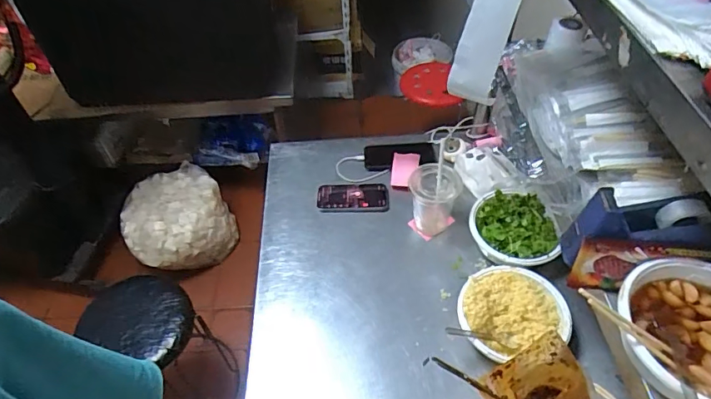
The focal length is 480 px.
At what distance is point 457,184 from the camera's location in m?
0.874

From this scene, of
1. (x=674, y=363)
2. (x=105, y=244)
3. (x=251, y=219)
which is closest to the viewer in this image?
(x=674, y=363)

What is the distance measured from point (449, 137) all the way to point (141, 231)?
3.530 ft

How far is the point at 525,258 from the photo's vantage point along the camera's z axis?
838mm

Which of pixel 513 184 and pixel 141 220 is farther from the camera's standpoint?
pixel 141 220

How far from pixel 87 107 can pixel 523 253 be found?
1.368m

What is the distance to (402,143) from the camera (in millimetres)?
1124

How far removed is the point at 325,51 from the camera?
93.55 inches

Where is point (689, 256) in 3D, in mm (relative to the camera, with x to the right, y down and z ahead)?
(379, 65, 541)

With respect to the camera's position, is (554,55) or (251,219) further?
(251,219)

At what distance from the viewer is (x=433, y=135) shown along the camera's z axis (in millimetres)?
1119

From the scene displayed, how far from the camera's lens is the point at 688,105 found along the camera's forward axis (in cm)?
43.4

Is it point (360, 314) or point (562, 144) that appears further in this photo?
point (360, 314)

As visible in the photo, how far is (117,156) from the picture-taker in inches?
68.00

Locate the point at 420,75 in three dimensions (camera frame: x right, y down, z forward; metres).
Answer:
(0.274, -0.522, 2.000)

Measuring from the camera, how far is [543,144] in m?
0.741

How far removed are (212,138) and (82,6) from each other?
0.624m

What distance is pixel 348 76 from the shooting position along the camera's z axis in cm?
258.6

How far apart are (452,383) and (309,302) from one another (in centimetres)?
27.8

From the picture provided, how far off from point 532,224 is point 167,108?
3.904 ft

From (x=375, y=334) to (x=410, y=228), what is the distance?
0.240 meters

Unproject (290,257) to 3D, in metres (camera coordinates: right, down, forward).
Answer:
(-0.125, 0.110, 0.910)

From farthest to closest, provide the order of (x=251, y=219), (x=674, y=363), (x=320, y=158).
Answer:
1. (x=251, y=219)
2. (x=320, y=158)
3. (x=674, y=363)
